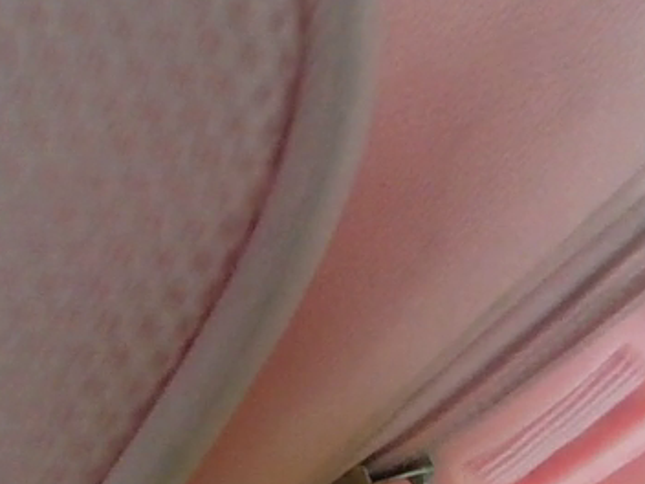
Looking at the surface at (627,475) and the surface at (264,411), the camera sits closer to the surface at (264,411).
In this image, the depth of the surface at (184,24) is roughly 2.1 in.
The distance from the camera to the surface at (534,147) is 2.7 in.
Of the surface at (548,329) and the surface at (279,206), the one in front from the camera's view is the surface at (279,206).
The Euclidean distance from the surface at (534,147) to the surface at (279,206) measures 1.0 in.
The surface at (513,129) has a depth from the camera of 2.6 in.
